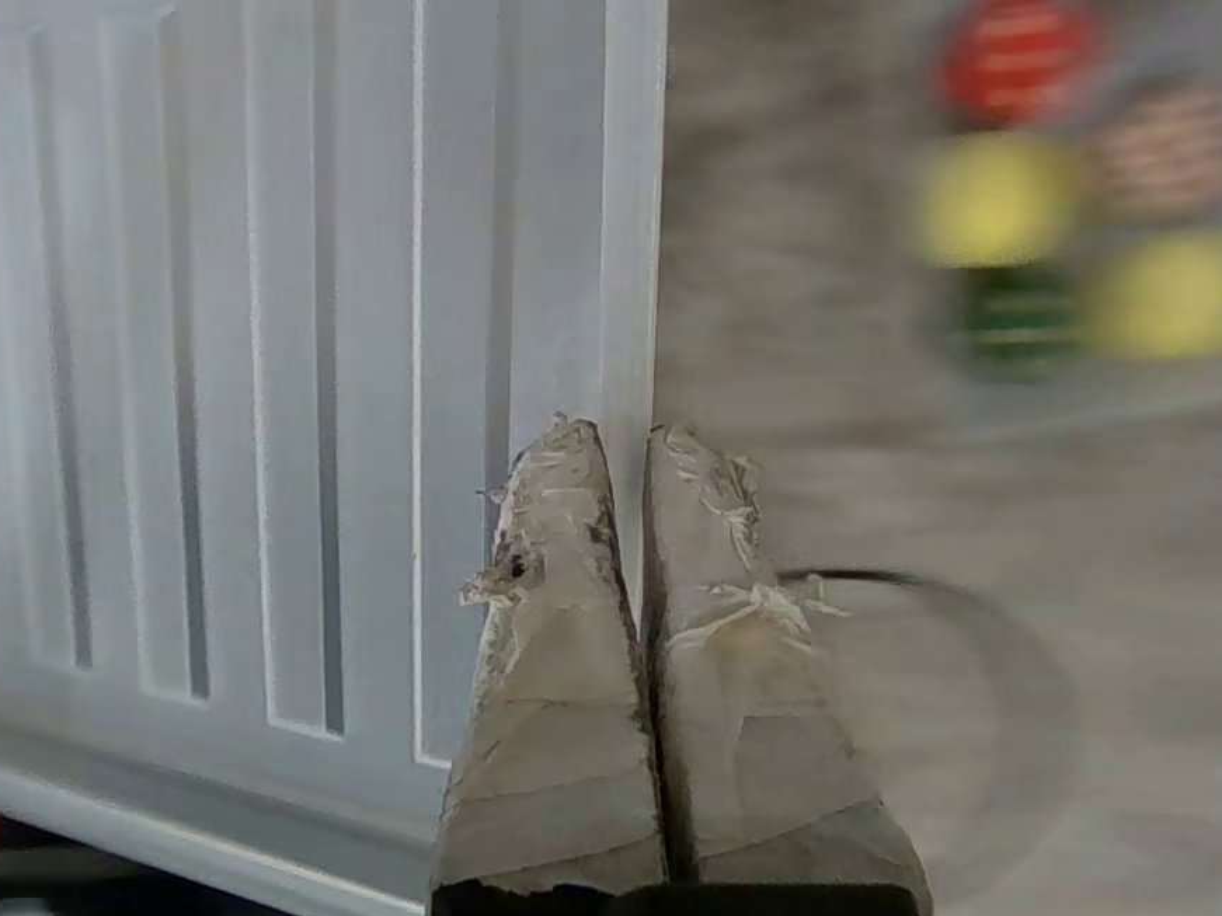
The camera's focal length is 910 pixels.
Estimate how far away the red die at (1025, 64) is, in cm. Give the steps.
Real span ≈ 6.9 cm
Edge pixels: (943, 64), (1092, 64)
Span in pixels = 1092 − 943 = 149 px
Depth = focal length × real span / span in pixels = 910 × 6.9 / 149 = 42.1 cm
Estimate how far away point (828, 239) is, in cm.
49.9
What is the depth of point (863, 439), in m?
0.543
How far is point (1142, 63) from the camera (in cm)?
43.7
